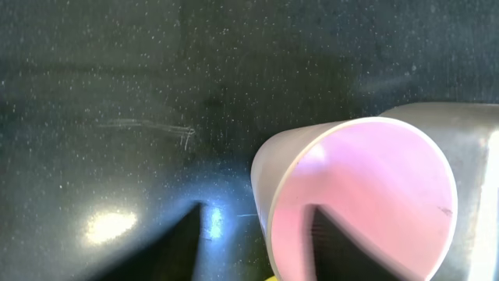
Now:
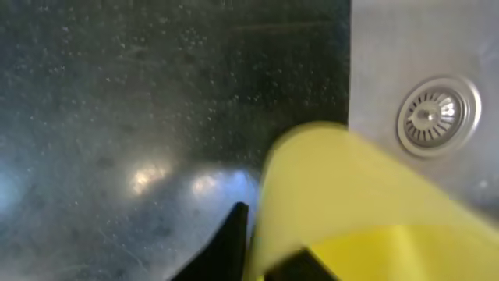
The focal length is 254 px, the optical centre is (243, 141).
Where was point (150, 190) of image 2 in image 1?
out of view
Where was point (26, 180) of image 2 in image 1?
out of view
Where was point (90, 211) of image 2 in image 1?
out of view
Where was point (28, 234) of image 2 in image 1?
out of view
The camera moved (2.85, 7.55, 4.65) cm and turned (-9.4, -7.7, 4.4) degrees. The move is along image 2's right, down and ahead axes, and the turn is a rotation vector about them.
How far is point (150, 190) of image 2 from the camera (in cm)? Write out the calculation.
Same point in image 1: out of view, so can't triangulate
Depth by eye ≈ 14.3 cm
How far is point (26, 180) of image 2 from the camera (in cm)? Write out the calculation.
Same point in image 1: out of view, so can't triangulate
Depth by eye ≈ 13.5 cm
